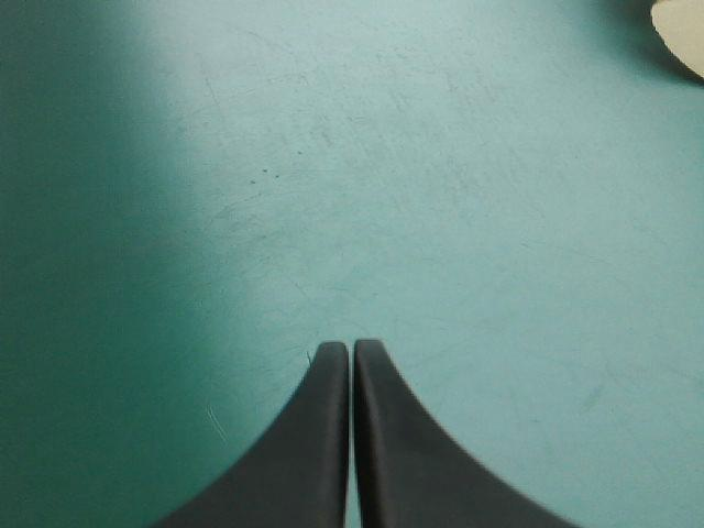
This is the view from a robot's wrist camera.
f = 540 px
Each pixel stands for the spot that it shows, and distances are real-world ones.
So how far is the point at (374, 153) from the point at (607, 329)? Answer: 18.4 centimetres
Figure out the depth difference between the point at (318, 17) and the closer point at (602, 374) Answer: 23.0 centimetres
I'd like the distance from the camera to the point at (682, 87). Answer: 42.5 centimetres
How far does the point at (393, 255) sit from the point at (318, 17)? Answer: 28.6 centimetres
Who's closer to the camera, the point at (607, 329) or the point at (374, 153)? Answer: The point at (607, 329)
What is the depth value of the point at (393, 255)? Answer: 32.2 centimetres
